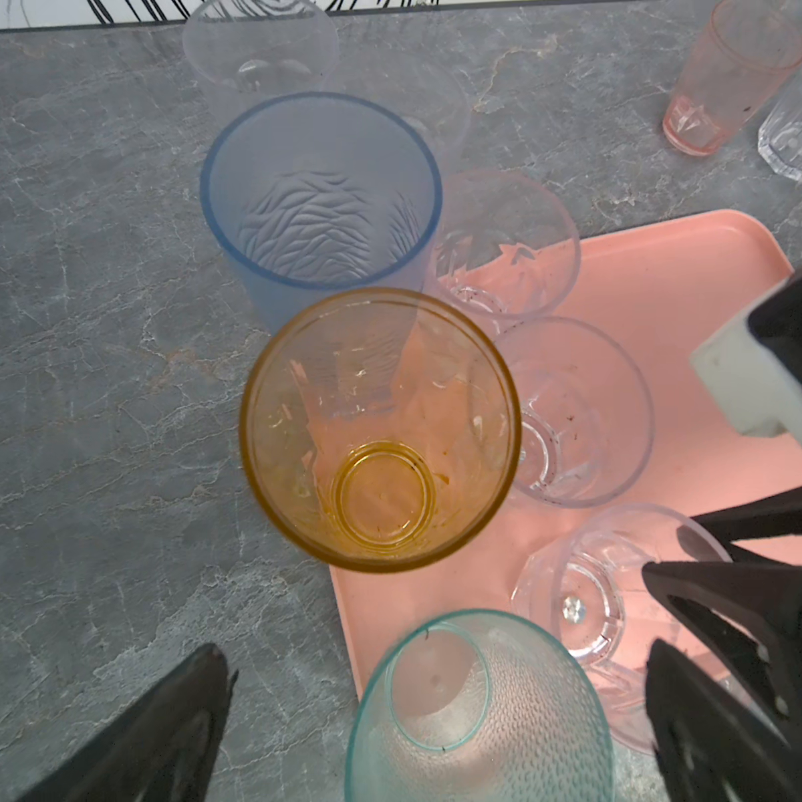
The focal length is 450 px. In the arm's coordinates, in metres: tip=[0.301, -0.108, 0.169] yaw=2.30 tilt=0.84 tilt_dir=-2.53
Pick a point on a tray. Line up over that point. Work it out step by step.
Tray: at (672, 277)
Where the gripper would land: (397, 621)
Gap right in the image ≈ 0.204 m
Gap up in the image ≈ 0.222 m
Image right, in the arm's axes = (cos(yaw), sin(yaw)) = (cos(2.30), sin(2.30)) = (-0.666, 0.746)
Image up, in the arm's axes = (-sin(yaw), cos(yaw)) = (-0.746, -0.666)
Move = gap right * image right + gap up * image up = 0.204 * (-0.666, 0.746) + 0.222 * (-0.746, -0.666) = (-0.301, 0.004) m
Goal = tip + move = (0.301, -0.108) + (-0.301, 0.004) = (0.000, -0.104) m
Length of the move = sqrt((-0.301)^2 + 0.004^2) = 0.301 m
Lined up already (within 0.02 m)? 0.301 >= 0.02, so no
